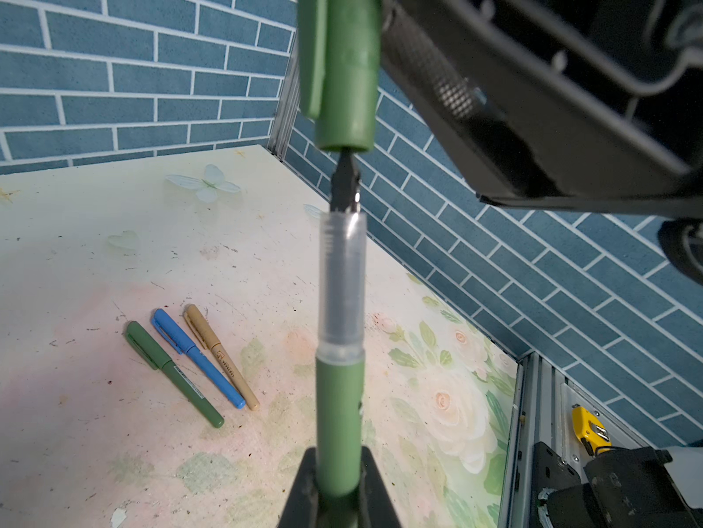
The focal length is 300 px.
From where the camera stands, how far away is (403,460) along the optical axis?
0.331m

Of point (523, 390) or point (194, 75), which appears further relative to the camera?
point (523, 390)

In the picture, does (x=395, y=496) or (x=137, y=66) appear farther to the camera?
(x=137, y=66)

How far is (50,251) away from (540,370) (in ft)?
2.524

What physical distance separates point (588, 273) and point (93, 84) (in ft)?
2.554

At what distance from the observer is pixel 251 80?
1.857 feet

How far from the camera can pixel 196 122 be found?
1.719ft

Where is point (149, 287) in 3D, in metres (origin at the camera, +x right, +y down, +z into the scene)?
(-0.236, 0.027, 0.332)

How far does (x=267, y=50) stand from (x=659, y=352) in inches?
32.96

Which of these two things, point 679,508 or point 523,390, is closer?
point 679,508

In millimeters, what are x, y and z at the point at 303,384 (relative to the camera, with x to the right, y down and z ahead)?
(-57, 135, 339)

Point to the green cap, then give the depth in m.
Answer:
(346, 91), 0.058 m

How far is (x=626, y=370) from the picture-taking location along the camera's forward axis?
54.5cm

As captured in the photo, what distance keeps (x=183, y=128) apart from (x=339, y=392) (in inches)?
23.03

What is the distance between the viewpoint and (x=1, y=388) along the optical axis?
0.717 feet

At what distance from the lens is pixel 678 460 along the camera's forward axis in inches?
11.39

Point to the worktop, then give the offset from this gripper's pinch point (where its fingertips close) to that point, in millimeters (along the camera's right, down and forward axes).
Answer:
(61,229), offset (-334, -95, 239)

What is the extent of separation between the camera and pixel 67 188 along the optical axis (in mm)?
370

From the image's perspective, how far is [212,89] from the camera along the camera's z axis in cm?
51.2
